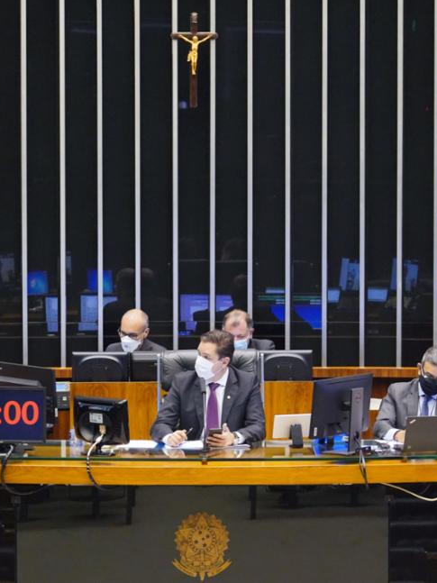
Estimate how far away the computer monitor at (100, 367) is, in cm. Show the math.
Edges: (71, 367), (130, 367)
True span ≈ 37.7 cm
Span in the image = 130 - 71 = 59 px
Focal length ≈ 2200 px
Distance from the camera = focal length · true span / span in the image = 2200 · 37.7 / 59 = 1405.8 cm
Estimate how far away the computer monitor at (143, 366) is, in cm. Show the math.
Edges: (129, 366), (158, 366)
True span ≈ 18.9 cm
Span in the image = 158 - 129 = 29 px
Distance from the camera = focal length · true span / span in the image = 2200 · 18.9 / 29 = 1433.8 cm
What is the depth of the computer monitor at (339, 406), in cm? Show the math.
Edges: (339, 377), (339, 434)
True span ≈ 25.9 cm
Span in the image = 434 - 377 = 57 px
Distance from the camera = focal length · true span / span in the image = 2200 · 25.9 / 57 = 999.6 cm
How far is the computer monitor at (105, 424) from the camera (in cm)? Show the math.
Edges: (73, 421), (128, 421)
True span ≈ 24.8 cm
Span in the image = 128 - 73 = 55 px
Distance from the camera = focal length · true span / span in the image = 2200 · 24.8 / 55 = 992.0 cm
